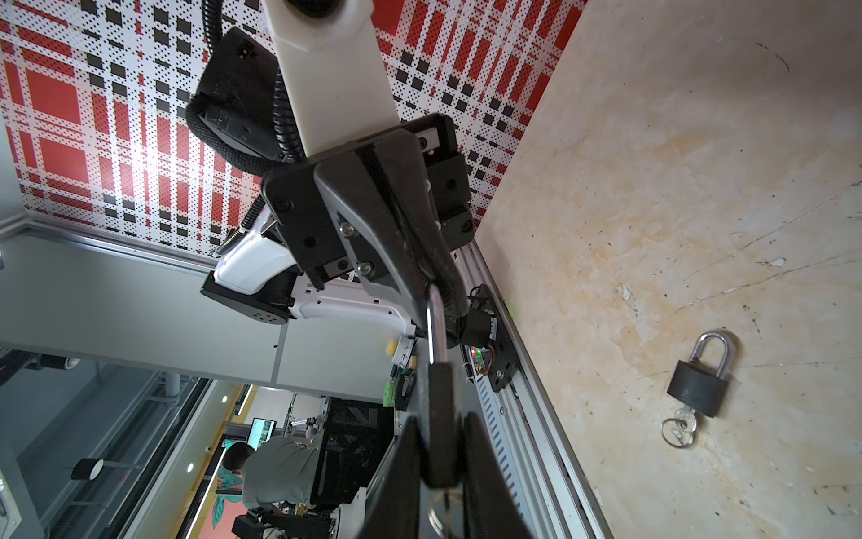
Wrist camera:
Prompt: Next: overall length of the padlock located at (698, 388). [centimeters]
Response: 6.0 cm

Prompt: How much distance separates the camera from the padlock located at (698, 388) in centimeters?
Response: 23.1 cm

